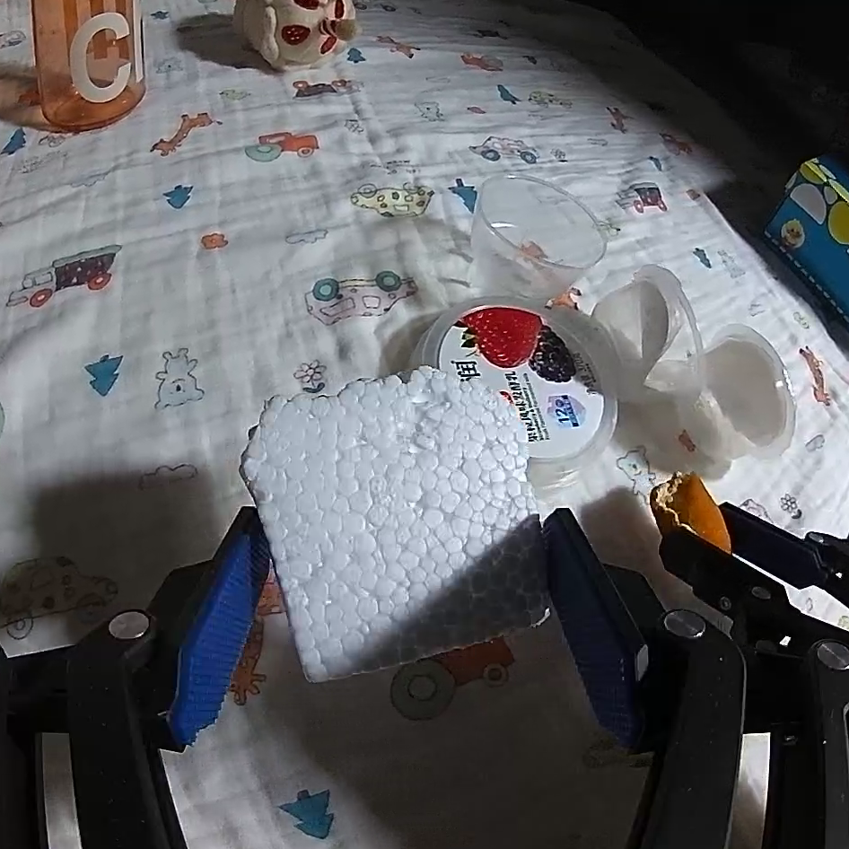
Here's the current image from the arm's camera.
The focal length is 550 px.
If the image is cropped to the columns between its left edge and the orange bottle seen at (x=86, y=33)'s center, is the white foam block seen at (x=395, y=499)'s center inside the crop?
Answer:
no
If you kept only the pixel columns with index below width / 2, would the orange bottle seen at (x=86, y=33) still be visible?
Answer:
yes
